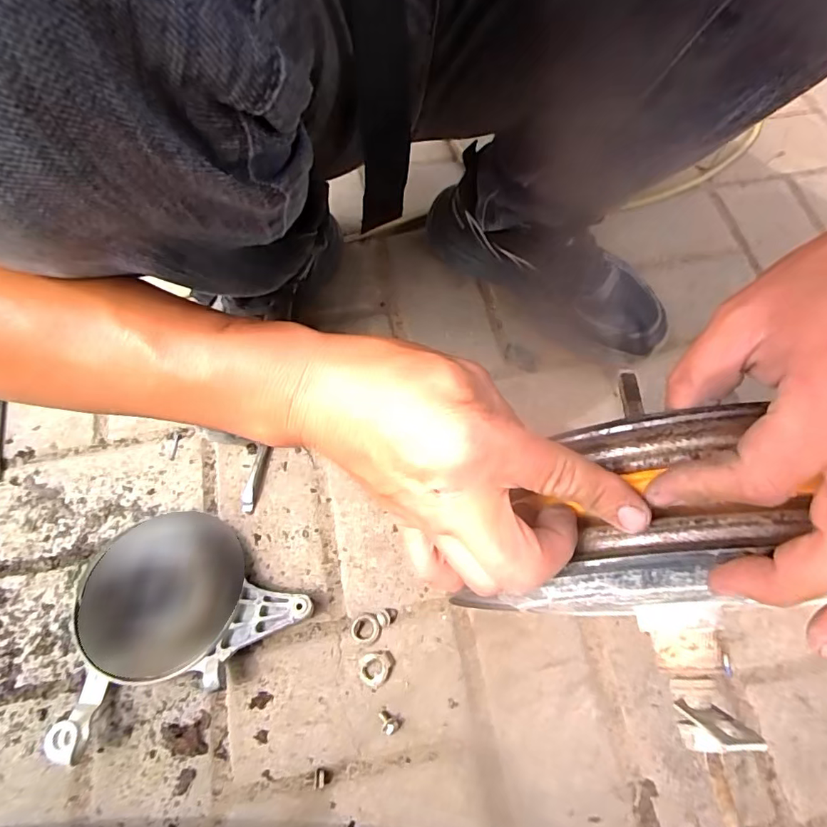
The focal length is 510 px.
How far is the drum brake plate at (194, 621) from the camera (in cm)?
40.6
